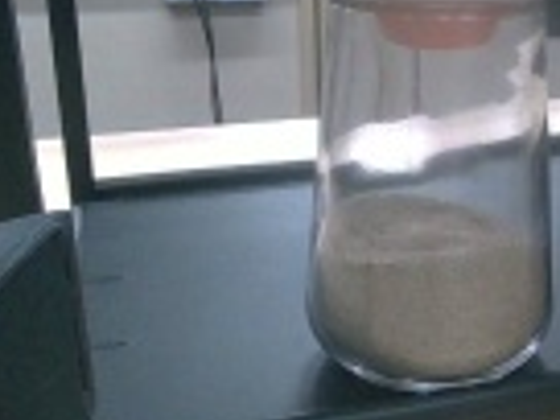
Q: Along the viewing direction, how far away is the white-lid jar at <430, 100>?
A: Roughly 0.232 meters from the viewpoint.
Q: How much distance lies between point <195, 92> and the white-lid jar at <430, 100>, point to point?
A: Estimated: 1.551 meters.
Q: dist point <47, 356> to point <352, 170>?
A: Estimated: 0.165 meters.
